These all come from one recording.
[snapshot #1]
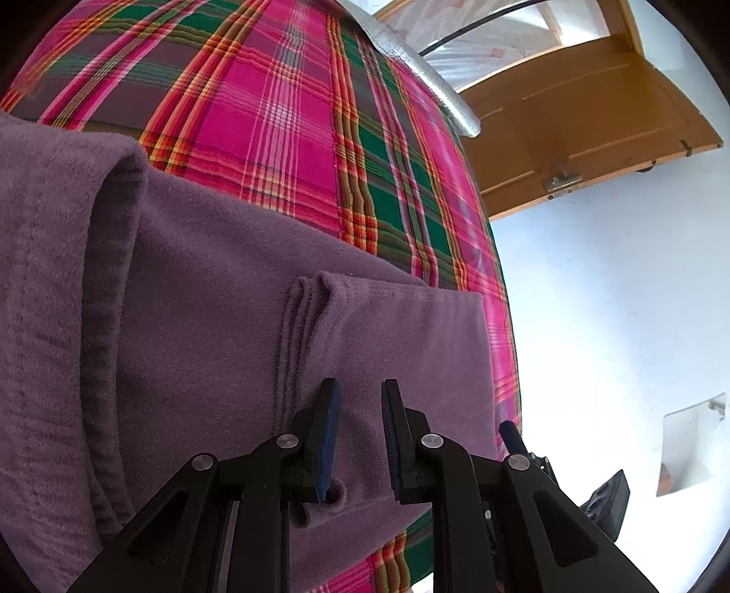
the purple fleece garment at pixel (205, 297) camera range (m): 0.09
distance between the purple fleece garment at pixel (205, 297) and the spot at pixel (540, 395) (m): 1.38
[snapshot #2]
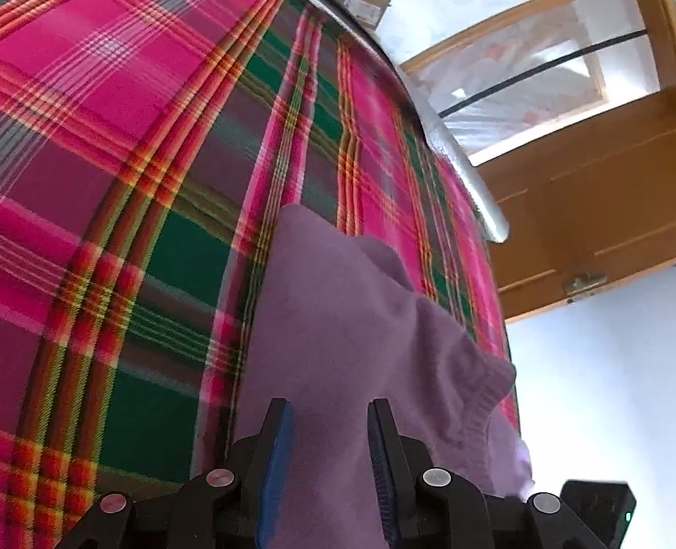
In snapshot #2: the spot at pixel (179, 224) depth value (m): 0.15
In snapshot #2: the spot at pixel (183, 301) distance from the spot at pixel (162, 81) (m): 0.13
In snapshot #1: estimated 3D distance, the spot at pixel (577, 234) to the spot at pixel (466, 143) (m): 0.74
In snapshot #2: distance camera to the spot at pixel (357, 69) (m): 0.48
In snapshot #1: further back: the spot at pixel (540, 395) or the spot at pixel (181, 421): spot at pixel (540, 395)
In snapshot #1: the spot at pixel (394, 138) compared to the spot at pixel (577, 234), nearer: spot at pixel (394, 138)
